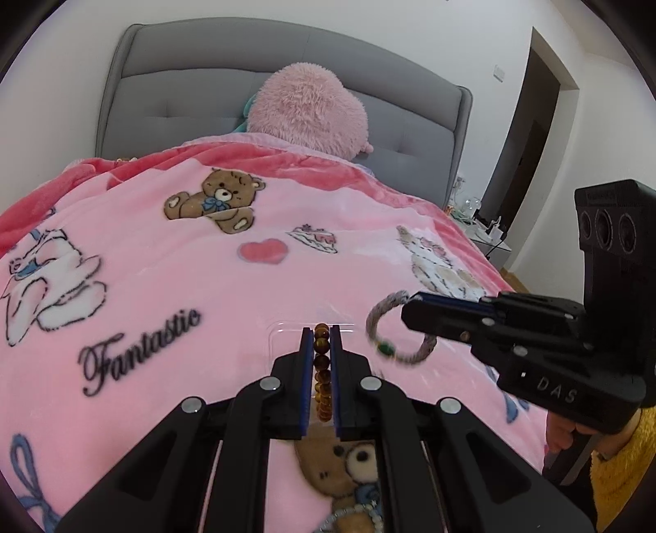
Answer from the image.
The point at 336,403 sits 7.5 cm from the camera.
Looking at the point at 389,129 and the grey headboard near 184,82, the camera sits closer to the grey headboard near 184,82.
From where the picture was taken, the pink plush toy near 307,110 is about 62.2 cm away.
Measured from the camera, the pink cartoon blanket near 184,266 is 30.7 cm away.
The point at 281,272 appears at a camera distance of 35.5 cm.
